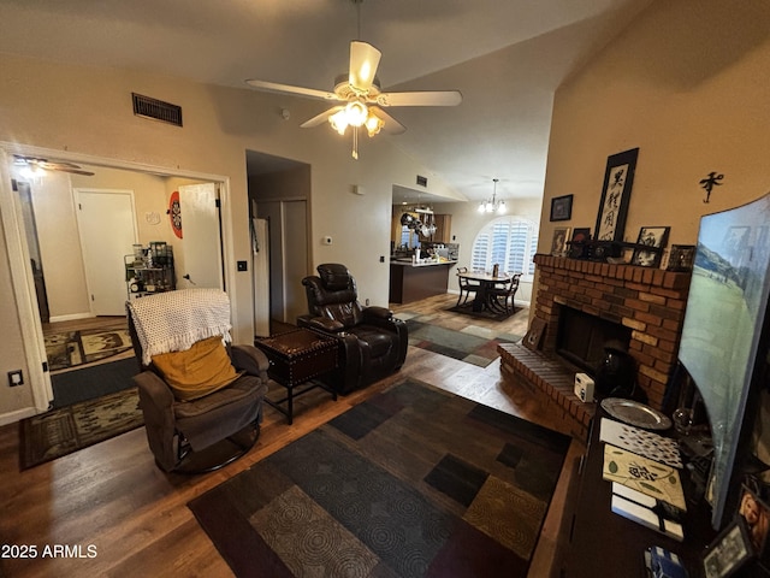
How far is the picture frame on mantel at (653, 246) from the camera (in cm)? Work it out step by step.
Edge pixels: (656, 226), (644, 266)
Real size ≈ 29.1 cm
Apparent size = √((656 − 644)² + (266 − 226)²) = 42 px
Focal length ≈ 310 px
Distance from the camera = focal length × real size ÷ apparent size = 310 × 29.1 ÷ 42 = 214.8 cm
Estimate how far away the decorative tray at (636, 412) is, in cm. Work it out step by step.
Edge pixels: (600, 402), (671, 426)
Real size ≈ 35.5 cm
Apparent size = √((671 − 600)² + (426 − 402)²) = 75 px
Distance from the camera = focal length × real size ÷ apparent size = 310 × 35.5 ÷ 75 = 146.7 cm
